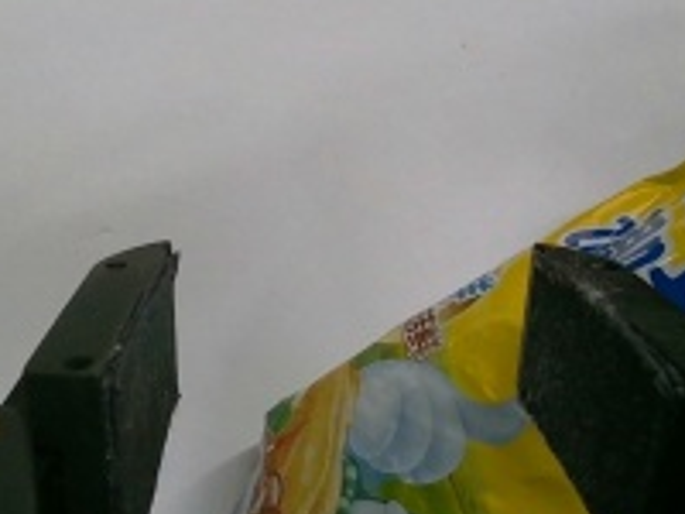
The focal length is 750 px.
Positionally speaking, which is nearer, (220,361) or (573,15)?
(220,361)

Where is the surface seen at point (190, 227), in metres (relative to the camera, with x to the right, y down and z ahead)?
(-0.049, -0.009, 0.235)

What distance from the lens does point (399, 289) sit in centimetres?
26.6

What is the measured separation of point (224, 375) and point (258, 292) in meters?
0.031

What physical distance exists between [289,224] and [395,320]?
1.94 inches

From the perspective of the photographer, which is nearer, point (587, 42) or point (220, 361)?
point (220, 361)

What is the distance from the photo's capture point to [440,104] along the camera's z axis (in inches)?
12.90

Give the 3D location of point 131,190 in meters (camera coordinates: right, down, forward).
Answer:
(-0.067, -0.021, 0.231)

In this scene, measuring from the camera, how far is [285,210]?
258 millimetres

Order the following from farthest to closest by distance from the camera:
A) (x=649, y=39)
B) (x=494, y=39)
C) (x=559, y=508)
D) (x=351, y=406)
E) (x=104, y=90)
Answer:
(x=649, y=39) > (x=494, y=39) > (x=104, y=90) > (x=351, y=406) > (x=559, y=508)

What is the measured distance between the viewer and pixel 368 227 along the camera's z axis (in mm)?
273

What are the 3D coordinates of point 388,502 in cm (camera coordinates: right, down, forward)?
(0.9, 4.8, 14.5)

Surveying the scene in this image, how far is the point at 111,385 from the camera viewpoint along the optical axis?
0.236ft

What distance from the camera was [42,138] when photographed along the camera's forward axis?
22.3cm

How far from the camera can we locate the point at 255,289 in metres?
0.236

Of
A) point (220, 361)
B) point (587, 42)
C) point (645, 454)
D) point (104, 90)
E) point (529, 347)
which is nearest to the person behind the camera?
point (645, 454)

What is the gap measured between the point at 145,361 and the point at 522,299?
0.295 feet

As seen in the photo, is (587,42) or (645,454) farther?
(587,42)

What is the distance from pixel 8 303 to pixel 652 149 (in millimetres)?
324

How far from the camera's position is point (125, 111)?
24.4cm

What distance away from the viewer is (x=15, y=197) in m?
0.210

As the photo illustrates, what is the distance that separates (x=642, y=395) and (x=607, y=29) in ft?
1.303

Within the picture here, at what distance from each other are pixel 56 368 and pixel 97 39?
0.210 meters
